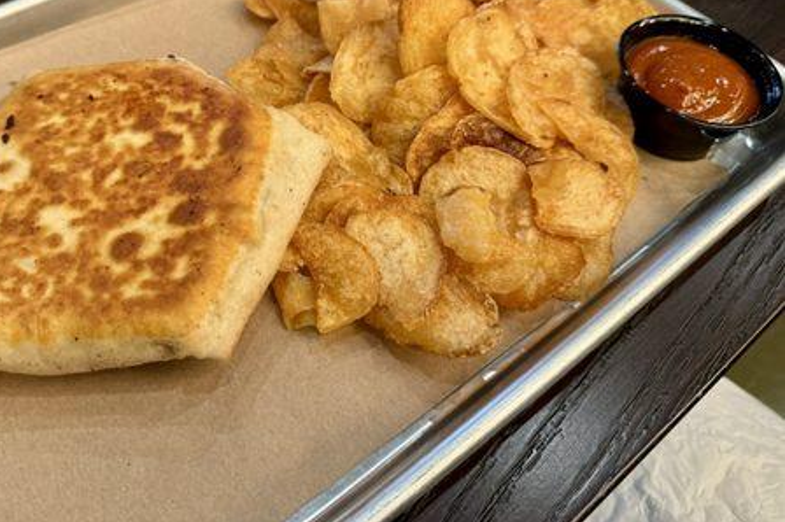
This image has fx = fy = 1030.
Give an estimate of the distance between the red sauce near (694, 79) and the dipping sauce cup near (693, 84). I need it in meters.
0.003 m.
Okay, and how long is the red sauce near (694, 79)?
[a] 0.055 m
[b] 0.026 m
[a]
need width of the black ramekin near (678, 125)
[a] 0.196 m
[b] 0.364 m
[c] 0.057 m
[d] 0.106 m
[c]
Let me check the distance from the grilled flour tortilla near (107, 221) to the black ramekin near (678, 125).
[a] 0.362 m
[b] 1.023 m
[c] 0.609 m
[d] 0.215 m
[d]
What depth does the camera see the red sauce near (694, 79) at?
[a] 0.404 m
[b] 0.286 m
[a]
Can you tell how far the dipping sauce cup near (693, 84) is from the camera?
[a] 0.044 m
[b] 0.092 m
[c] 0.192 m
[d] 0.402 m
[d]
Planning a pinch grasp on the dipping sauce cup near (693, 84): how wide is it?
[a] 0.221 m
[b] 0.119 m
[c] 0.034 m
[d] 0.064 m
[d]
